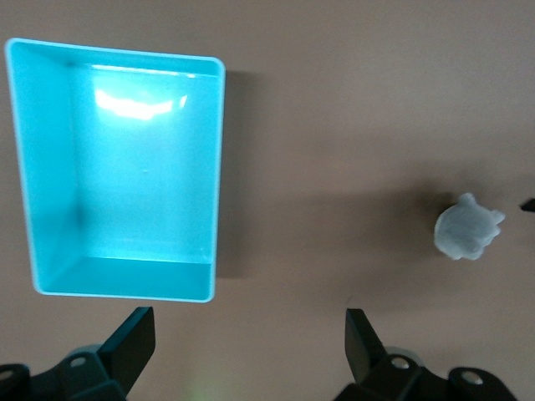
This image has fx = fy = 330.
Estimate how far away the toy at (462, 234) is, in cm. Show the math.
Real size ≈ 9.5 cm
Edges: (448, 256), (482, 205)
Apparent size = √((482 − 448)² + (256 − 205)²) = 61 px
Depth = focal length × real size ÷ apparent size = 330 × 9.5 ÷ 61 = 51.4 cm
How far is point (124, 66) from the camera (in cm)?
45.5
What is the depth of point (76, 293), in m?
0.443
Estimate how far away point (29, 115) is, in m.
0.398
